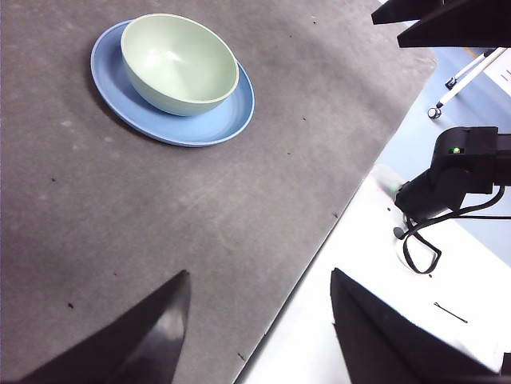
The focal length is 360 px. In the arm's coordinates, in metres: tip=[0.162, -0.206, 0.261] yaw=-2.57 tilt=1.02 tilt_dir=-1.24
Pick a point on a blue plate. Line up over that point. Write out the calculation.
Blue plate: at (217, 126)
Spot straight below the gripper: (160, 382)
Error right in the image ≈ 0.025 m
Error up in the image ≈ 0.293 m
Image right, in the arm's axes = (cos(yaw), sin(yaw)) = (cos(-2.57), sin(-2.57)) = (-0.841, -0.541)
Image up, in the arm's axes = (-sin(yaw), cos(yaw)) = (0.541, -0.841)
Move = error right · image right + error up · image up = 0.025 · (-0.841, -0.541) + 0.293 · (0.541, -0.841) = (0.137, -0.260) m
Target = tip + move = (0.162, -0.206) + (0.137, -0.260) = (0.299, -0.466) m
Length of the move = √(0.137² + (-0.260)²) = 0.294 m
Already lined up (within 0.02 m)? 0.294 ≥ 0.02, so no
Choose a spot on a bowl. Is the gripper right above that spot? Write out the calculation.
Bowl: at (180, 66)
Spot straight below the gripper: (160, 382)
Error right in the image ≈ -0.035 m, ignoring height (the point only appears right of the landing spot because of the viewpoint)
Error up in the image ≈ 0.376 m
Image right, in the arm's axes = (cos(yaw), sin(yaw)) = (cos(-2.57), sin(-2.57)) = (-0.841, -0.541)
Image up, in the arm's axes = (-sin(yaw), cos(yaw)) = (0.541, -0.841)
Move = error right · image right + error up · image up = -0.035 · (-0.841, -0.541) + 0.376 · (0.541, -0.841) = (0.233, -0.297) m
Target = tip + move = (0.162, -0.206) + (0.233, -0.297) = (0.395, -0.503) m
Length of the move = √(0.233² + (-0.297)²) = 0.377 m
Lined up (within 0.02 m)? 0.377 ≥ 0.02, so no
